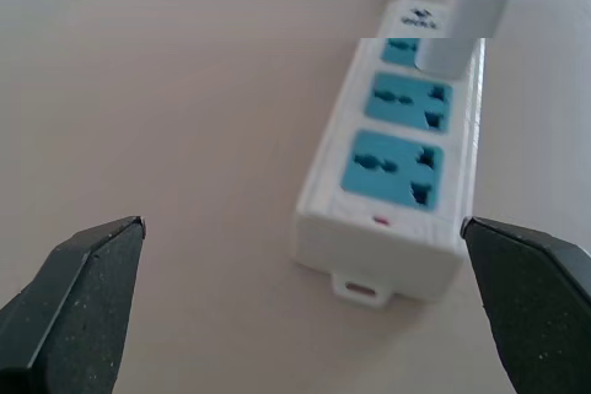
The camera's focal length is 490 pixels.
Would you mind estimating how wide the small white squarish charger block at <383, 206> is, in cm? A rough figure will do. 6 cm.
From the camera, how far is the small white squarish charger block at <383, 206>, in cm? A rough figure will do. 16 cm.
